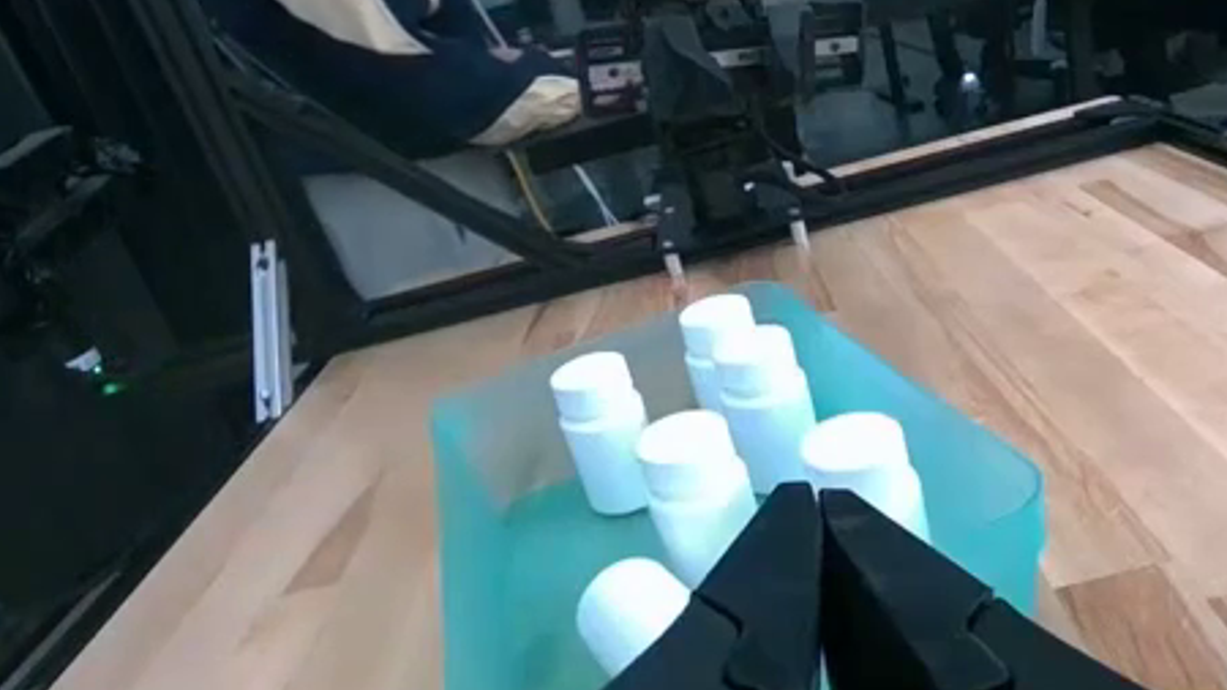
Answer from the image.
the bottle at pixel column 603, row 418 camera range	15.8 in
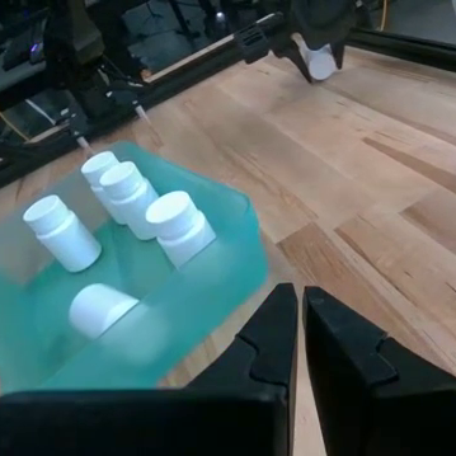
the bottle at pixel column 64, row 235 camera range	14.9 in
